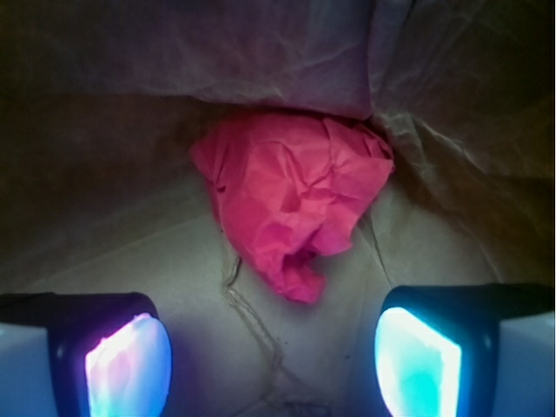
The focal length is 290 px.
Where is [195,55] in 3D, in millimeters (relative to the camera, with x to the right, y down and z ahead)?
(-15, -34, 61)

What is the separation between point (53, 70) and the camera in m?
0.062

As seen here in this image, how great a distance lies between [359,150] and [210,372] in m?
0.076

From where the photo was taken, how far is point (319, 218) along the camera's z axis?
61 millimetres

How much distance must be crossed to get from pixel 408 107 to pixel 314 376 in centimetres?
8.2

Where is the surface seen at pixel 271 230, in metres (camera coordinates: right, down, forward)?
(0.002, 0.004, 0.060)

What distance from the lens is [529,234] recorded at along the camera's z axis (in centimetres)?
7.5

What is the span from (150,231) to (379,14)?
8.8cm

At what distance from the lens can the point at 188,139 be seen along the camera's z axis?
0.333ft

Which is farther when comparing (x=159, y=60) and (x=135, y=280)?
(x=135, y=280)

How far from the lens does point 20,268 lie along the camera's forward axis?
0.282 feet

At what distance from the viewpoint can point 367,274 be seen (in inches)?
4.16

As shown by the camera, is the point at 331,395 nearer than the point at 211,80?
No

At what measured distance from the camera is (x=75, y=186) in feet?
0.299

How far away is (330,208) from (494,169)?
46 millimetres

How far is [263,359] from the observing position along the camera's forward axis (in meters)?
0.089

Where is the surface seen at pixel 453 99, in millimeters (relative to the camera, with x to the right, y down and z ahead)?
(42, -25, 61)

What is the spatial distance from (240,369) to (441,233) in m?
0.084

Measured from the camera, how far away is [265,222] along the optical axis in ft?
0.199
